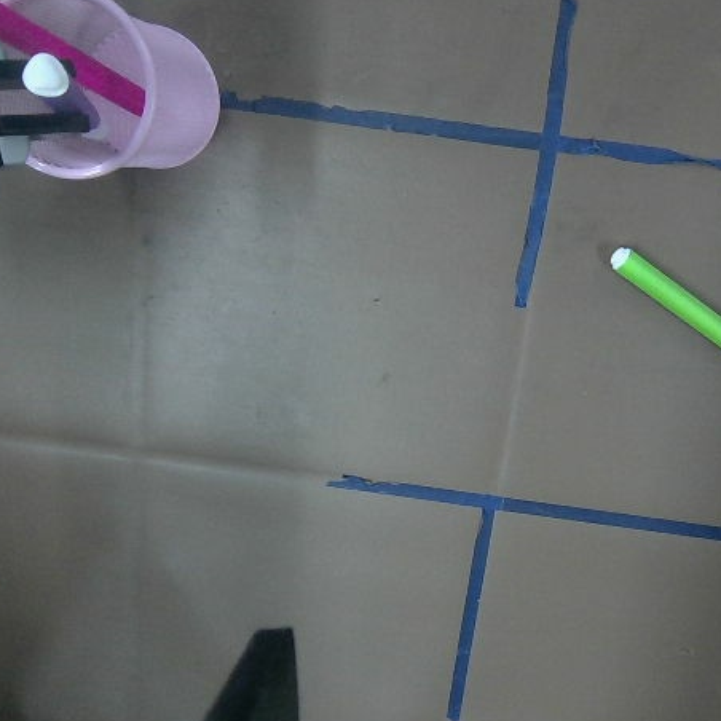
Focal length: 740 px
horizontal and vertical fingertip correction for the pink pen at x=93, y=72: 0.20 meters to the left, then 0.19 meters up.
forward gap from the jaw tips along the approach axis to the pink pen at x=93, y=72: 0.24 meters.
